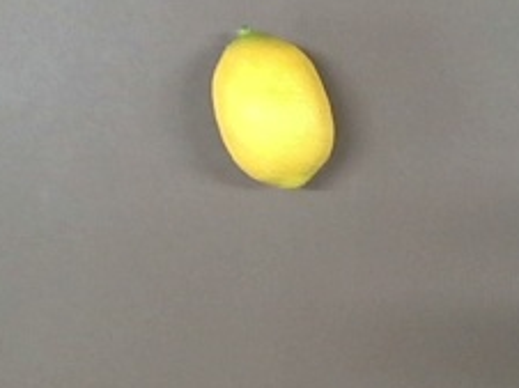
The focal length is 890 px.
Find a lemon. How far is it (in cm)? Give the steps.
Pixel: (269, 102)
Endpoints: (252, 30), (291, 186)
Size in the image = √((291 − 252)² + (186 − 30)²) = 161 px
Real size ≈ 9.0 cm
Distance from the camera = focal length × real size ÷ size in the image = 890 × 9.0 ÷ 161 = 49.8 cm
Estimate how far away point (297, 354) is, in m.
0.53
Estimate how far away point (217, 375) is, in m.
0.53
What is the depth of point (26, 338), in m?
0.53
